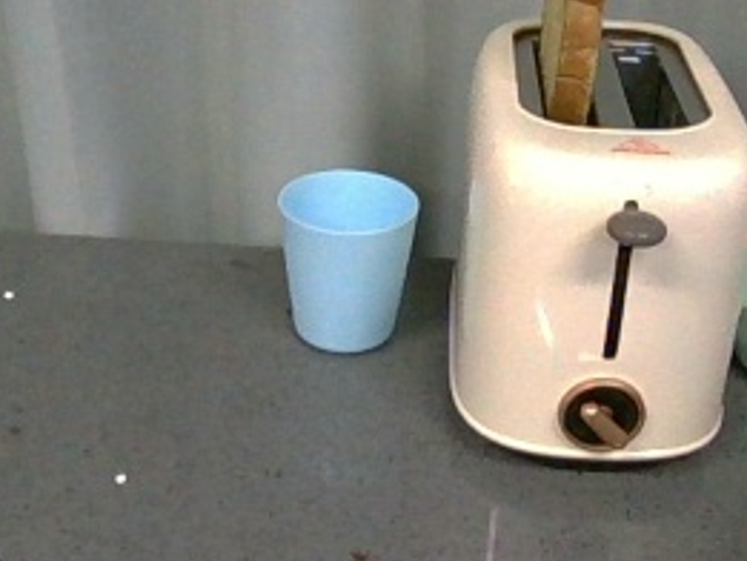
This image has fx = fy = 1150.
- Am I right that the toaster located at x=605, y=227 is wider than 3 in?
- Yep
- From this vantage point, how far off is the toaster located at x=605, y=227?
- 19 in
